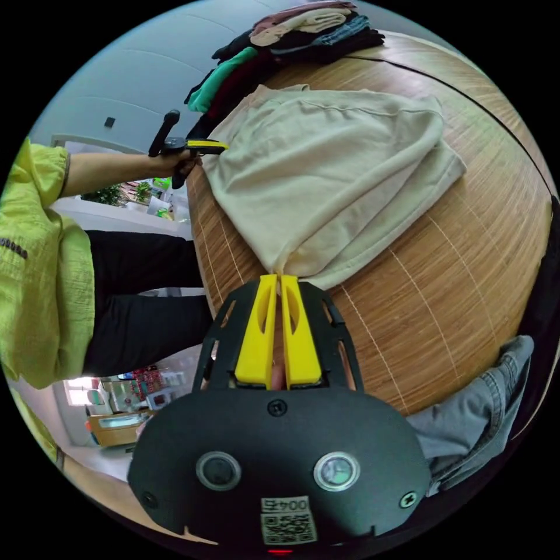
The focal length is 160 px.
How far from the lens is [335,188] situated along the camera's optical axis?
0.589 feet

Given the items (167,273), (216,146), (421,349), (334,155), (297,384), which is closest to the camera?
(297,384)

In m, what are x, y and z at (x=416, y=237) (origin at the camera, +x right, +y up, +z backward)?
(0.148, 0.051, -0.136)

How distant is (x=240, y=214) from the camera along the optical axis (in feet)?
0.849

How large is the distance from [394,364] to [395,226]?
0.147m

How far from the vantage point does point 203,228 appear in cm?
36.1

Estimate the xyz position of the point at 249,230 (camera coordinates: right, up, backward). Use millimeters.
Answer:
(-48, 83, -239)

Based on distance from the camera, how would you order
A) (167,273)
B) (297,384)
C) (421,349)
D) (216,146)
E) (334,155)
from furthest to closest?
(167,273)
(216,146)
(334,155)
(421,349)
(297,384)

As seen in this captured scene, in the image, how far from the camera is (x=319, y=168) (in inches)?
7.46

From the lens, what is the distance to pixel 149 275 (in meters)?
0.416

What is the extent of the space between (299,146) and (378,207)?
0.523 feet

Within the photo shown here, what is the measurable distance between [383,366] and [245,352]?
16.2 cm

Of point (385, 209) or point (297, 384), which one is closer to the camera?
point (297, 384)

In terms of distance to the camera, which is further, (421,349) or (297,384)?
(421,349)

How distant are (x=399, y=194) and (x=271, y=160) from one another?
198mm

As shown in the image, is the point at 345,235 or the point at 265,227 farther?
the point at 265,227

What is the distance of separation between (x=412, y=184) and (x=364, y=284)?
13.2 cm

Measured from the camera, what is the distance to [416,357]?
126 millimetres

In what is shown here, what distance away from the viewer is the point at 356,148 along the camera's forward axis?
16.0 cm

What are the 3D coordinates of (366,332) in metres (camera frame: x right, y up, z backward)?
(0.094, -0.054, -0.161)

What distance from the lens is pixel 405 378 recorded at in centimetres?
12.9

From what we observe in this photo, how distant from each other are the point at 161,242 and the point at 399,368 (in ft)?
2.111

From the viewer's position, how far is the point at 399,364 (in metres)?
0.136
